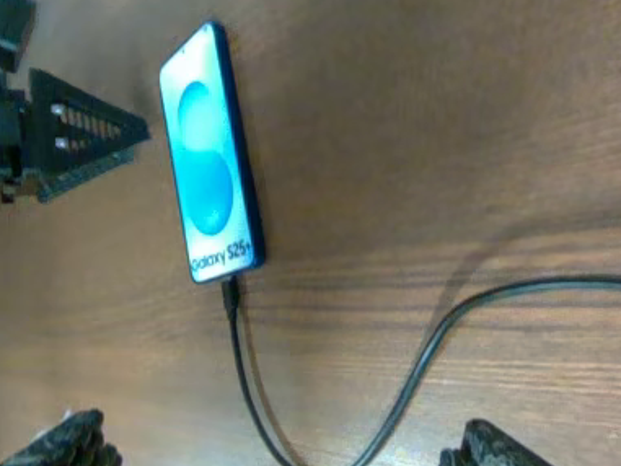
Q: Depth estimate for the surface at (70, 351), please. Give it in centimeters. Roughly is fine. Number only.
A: 55
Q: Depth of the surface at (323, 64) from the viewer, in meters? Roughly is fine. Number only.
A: 0.28
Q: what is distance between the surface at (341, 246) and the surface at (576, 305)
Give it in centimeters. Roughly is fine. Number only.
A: 12
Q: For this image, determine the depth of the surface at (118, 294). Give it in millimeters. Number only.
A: 466
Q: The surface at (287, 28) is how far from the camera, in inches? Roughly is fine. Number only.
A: 12
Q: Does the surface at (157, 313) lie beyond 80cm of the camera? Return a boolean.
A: false
